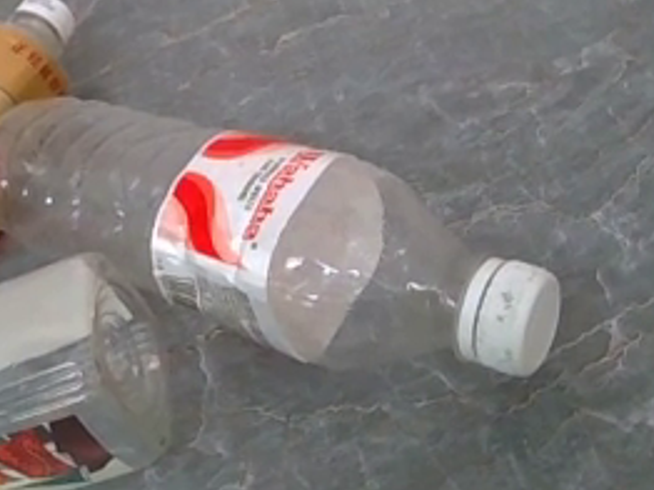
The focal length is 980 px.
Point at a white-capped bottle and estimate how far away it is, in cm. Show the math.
Location: (305, 248)
Edge pixels: (232, 326), (307, 149)
Size in the image = √((307 - 232)² + (326 - 149)²) = 192 px
Real size ≈ 6.2 cm
Depth = focal length × real size / size in the image = 980 × 6.2 / 192 = 31.6 cm
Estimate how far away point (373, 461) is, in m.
0.298
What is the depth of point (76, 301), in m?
0.294
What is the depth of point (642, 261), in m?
0.313
